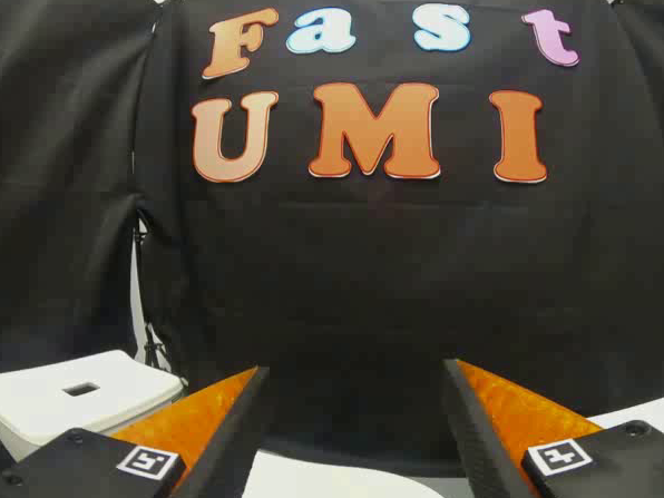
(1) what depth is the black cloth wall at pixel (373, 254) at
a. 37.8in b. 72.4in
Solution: a
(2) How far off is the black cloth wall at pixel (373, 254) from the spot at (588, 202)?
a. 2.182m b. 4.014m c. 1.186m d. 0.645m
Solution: d
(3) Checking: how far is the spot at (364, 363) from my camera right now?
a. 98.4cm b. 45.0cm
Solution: a
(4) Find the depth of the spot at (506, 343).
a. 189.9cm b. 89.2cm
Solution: b
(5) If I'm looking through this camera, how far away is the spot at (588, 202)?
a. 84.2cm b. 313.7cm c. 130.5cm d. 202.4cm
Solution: a
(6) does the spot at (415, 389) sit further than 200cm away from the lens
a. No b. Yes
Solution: a
